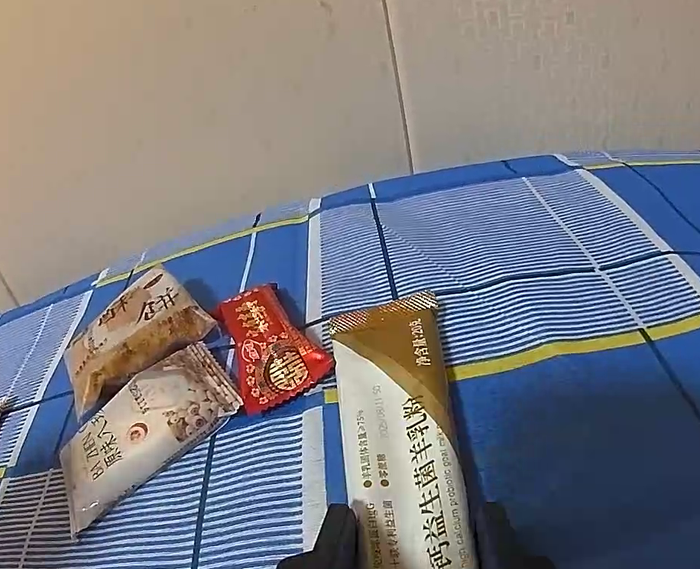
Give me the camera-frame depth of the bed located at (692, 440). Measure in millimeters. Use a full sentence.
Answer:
Looking through the camera, the bed located at (692, 440) is about 113mm away.
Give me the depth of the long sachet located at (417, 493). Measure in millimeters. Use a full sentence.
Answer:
The camera is separated from the long sachet located at (417, 493) by 113mm.
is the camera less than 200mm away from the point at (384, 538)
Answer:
yes
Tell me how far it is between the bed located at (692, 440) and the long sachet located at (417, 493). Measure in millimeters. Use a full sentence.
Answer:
The bed located at (692, 440) and the long sachet located at (417, 493) are 91mm apart.
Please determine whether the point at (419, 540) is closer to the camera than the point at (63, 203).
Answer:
yes
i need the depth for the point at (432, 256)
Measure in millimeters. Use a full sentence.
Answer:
The distance between the lens and the point at (432, 256) is 226mm.
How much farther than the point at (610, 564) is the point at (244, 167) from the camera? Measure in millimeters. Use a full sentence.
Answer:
In this image, the point at (244, 167) is behind the point at (610, 564) by roughly 260mm.
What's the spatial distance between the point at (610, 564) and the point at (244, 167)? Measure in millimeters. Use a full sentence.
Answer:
Measured in 3D, the distance from the point at (610, 564) to the point at (244, 167) is 340mm.
